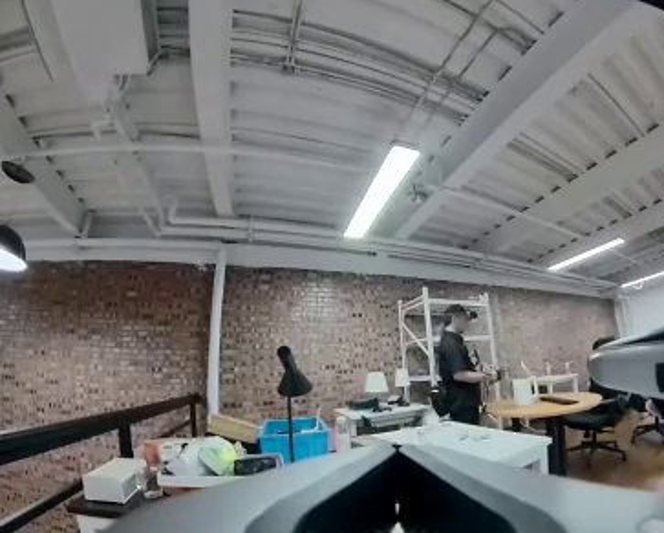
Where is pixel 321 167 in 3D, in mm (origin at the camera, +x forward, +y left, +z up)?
(2641, 118, 936)

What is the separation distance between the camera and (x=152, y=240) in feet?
9.51

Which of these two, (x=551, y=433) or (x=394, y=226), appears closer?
(x=551, y=433)

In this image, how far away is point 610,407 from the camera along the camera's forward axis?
62.98 inches

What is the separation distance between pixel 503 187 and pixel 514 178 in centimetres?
17.2

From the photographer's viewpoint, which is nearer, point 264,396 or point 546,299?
point 264,396

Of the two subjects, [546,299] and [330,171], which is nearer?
[330,171]

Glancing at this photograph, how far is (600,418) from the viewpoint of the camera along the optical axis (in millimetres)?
1550

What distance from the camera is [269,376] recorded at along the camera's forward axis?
2.80m

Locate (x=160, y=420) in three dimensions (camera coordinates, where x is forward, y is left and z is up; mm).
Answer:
(2390, 1797, -1451)

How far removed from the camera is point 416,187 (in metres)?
2.13

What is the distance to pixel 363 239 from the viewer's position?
10.171 feet

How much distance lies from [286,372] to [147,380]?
2.48 meters

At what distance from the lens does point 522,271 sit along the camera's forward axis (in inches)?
156.55

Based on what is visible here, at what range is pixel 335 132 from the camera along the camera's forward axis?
222.2 centimetres

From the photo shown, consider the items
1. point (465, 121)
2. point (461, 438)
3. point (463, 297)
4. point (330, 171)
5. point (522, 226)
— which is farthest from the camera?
point (463, 297)

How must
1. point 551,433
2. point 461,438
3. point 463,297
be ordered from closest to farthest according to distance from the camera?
point 461,438 < point 551,433 < point 463,297

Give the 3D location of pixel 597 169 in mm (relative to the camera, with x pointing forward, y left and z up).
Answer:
(2123, -2730, 1185)

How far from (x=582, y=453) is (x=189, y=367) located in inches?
166.72

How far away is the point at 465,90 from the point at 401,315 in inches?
97.42

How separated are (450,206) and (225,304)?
2.81 metres

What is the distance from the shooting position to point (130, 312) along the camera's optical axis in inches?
107.54

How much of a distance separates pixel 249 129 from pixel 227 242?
1468 millimetres
